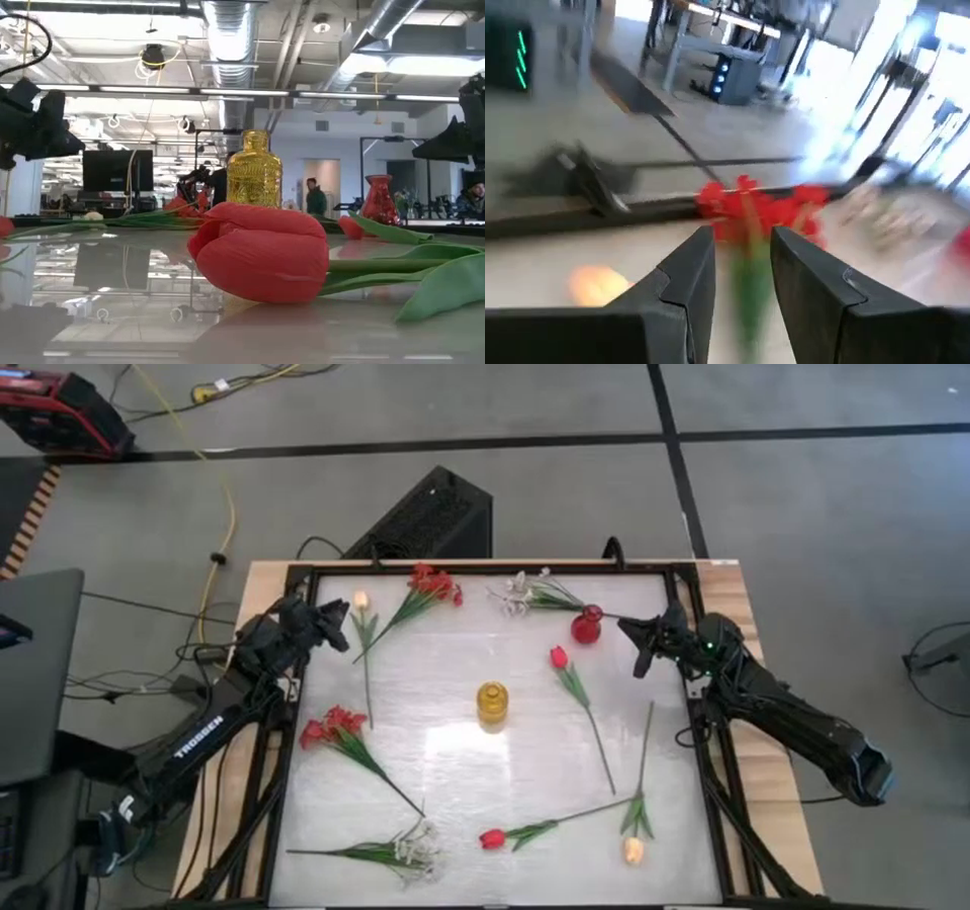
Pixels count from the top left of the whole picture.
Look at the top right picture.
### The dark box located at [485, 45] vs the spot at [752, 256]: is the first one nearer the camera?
no

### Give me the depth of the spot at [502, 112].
206.2 cm

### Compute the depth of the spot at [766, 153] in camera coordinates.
295.1 cm

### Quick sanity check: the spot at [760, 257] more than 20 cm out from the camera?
yes

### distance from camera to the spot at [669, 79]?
344.0 cm

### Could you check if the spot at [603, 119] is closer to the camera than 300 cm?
yes

